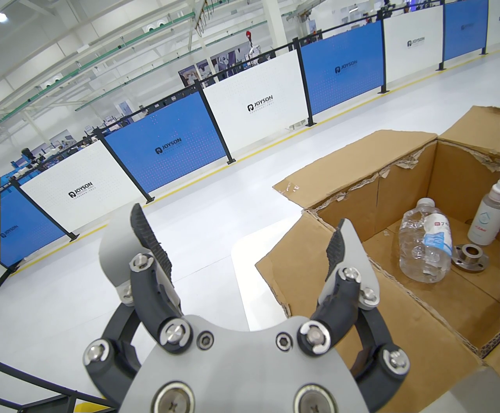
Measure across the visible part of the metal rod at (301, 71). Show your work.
True span ≈ 116.6 cm
Edge pixels: (296, 37), (311, 125)
Span in pixels = √((311 - 296)² + (125 - 37)²) = 89 px
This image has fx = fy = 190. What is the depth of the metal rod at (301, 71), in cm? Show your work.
Distance = focal length × true span / span in pixels = 190 × 116.6 / 89 = 248.9 cm
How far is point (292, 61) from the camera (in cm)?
245.6
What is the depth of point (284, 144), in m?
2.693
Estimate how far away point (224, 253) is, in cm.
148.3
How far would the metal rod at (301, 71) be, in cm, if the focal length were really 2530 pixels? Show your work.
Distance = focal length × true span / span in pixels = 2530 × 116.6 / 89 = 3314.6 cm
